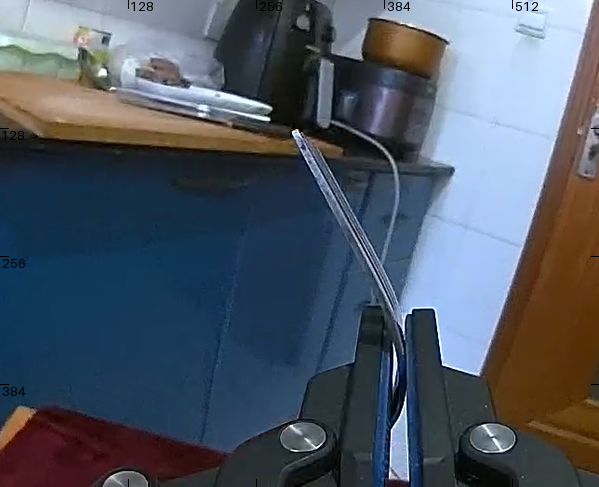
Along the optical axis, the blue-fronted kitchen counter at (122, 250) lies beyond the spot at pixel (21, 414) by 30.6cm.
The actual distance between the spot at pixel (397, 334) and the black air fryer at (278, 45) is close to 108.9cm.
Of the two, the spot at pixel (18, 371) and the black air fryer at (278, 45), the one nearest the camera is the spot at pixel (18, 371).
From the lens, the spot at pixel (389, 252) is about 144.7cm away.
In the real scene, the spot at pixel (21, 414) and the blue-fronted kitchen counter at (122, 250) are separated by 33.4cm, point to point.
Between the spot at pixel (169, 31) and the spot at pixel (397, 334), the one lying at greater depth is the spot at pixel (169, 31).
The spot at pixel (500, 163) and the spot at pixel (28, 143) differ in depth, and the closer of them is the spot at pixel (28, 143).
